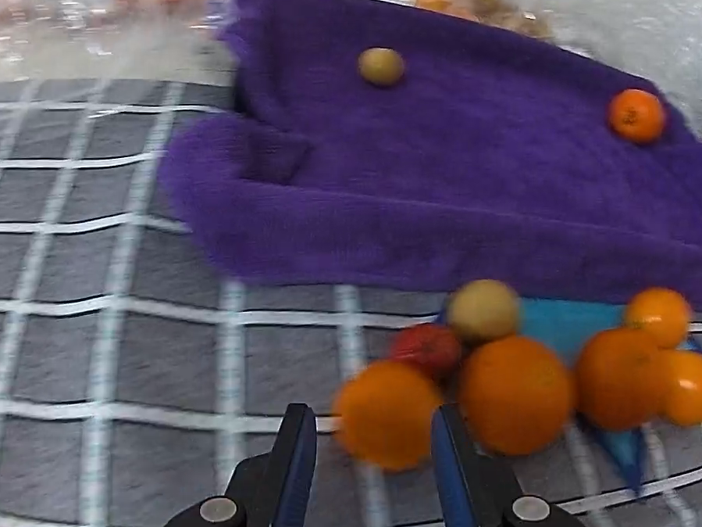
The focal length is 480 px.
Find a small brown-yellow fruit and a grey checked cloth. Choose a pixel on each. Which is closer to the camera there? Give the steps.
Small brown-yellow fruit: pixel (482, 313), depth ~ 16.5 cm
Grey checked cloth: pixel (9, 352), depth ~ 13.1 cm
Comparison: 13.1 < 16.5
Closer to the camera: grey checked cloth
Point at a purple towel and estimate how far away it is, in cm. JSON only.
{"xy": [490, 164], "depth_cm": 24.4}
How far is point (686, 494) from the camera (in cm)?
15.8
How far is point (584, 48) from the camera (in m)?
0.343
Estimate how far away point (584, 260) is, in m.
0.186
